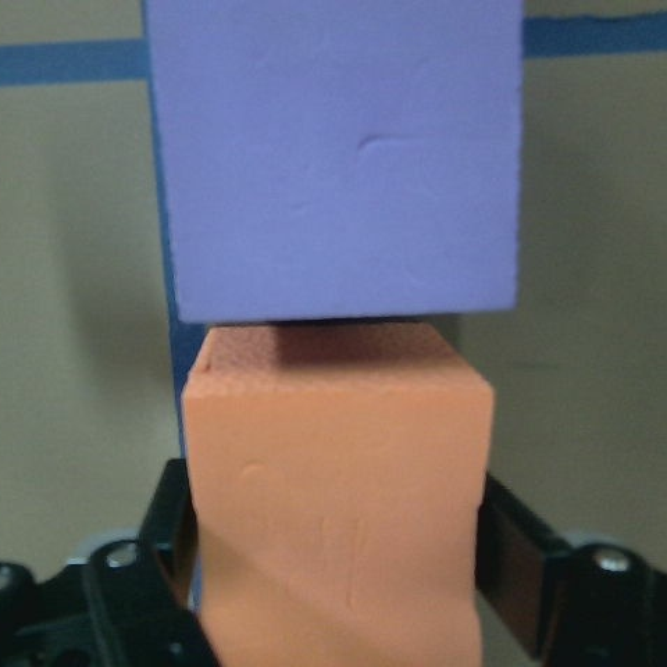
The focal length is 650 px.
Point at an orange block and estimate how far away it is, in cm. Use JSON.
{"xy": [341, 437], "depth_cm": 12.6}
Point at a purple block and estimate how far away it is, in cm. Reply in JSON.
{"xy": [341, 135], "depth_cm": 10.6}
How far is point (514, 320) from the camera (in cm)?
17.9
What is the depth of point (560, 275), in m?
0.176
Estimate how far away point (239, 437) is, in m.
0.125
